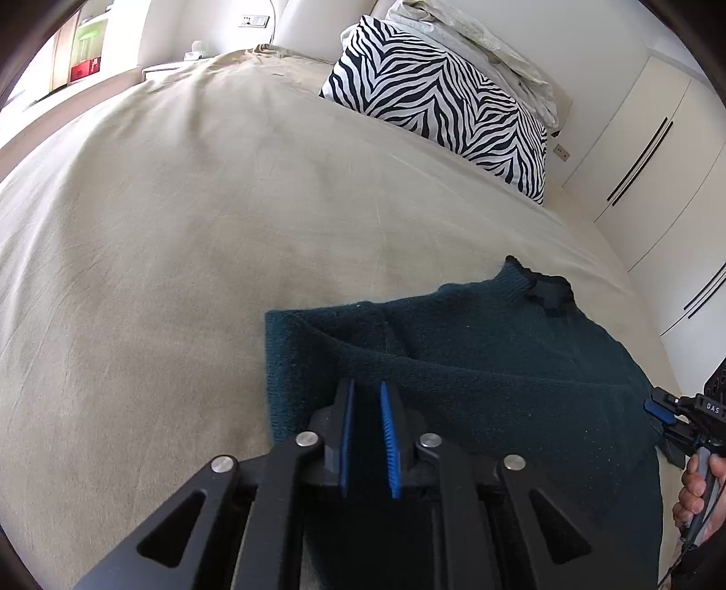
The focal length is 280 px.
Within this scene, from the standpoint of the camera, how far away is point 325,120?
1.027 ft

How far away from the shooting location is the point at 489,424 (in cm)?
13.6

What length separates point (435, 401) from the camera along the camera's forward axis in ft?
0.445

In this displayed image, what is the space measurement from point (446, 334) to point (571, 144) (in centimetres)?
226.6

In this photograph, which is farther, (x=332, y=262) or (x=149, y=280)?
(x=332, y=262)

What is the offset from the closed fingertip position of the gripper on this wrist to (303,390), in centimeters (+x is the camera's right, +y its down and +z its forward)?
(-2.4, -0.4, -2.4)

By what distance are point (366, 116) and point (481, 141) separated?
0.872 ft

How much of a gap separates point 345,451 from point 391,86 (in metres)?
0.588

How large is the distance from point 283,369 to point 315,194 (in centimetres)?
14.3

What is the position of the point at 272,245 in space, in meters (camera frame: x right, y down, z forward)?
(-0.051, -0.039, 0.148)

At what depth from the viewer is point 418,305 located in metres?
0.164

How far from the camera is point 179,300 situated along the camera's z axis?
0.348 feet

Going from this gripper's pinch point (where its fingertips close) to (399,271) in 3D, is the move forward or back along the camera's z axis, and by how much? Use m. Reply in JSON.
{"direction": "forward", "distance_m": 0.046}

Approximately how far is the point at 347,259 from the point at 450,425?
11.0 centimetres

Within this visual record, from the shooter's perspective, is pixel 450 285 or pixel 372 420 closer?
pixel 372 420

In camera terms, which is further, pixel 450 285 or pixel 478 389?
pixel 450 285

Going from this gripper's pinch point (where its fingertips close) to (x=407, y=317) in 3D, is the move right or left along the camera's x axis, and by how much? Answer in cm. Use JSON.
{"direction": "right", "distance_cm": 2.5}

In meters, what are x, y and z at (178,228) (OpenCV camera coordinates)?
(-0.106, -0.049, 0.128)

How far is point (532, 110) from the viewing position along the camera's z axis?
53.3cm

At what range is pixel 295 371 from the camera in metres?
0.109

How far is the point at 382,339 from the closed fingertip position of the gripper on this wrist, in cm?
2.7

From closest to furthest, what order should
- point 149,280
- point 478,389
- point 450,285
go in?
point 149,280 → point 478,389 → point 450,285

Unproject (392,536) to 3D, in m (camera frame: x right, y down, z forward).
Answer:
(0.013, 0.100, 0.094)

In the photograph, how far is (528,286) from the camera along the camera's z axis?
0.664 ft

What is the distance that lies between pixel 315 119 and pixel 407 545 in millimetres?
434

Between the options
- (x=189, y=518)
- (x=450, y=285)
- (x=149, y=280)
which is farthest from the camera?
(x=450, y=285)

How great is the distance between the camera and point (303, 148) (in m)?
0.235
